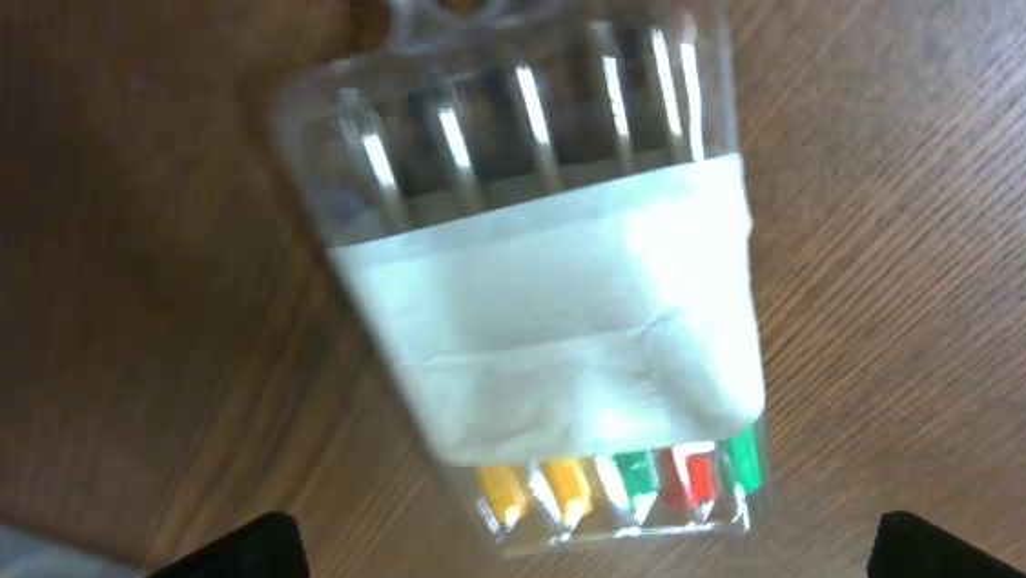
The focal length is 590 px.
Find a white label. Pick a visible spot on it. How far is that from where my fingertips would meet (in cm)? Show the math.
Where the fingertips would meet: pixel (576, 543), depth ≈ 9.5 cm
White label: pixel (556, 310), depth ≈ 10.3 cm
Forward = object depth − fingertip depth = 10.3 − 9.5 = 0.8 cm
Right of the fingertips ≈ -0.3 cm
Down from the fingertips ≈ -3.8 cm
Straight-line distance = √(forward² + right² + down²) = √(0.8² + (-0.3)² + (-3.8)²) = 3.9 cm
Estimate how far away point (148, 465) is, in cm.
16.3
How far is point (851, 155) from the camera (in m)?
0.11
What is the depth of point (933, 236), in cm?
11.9
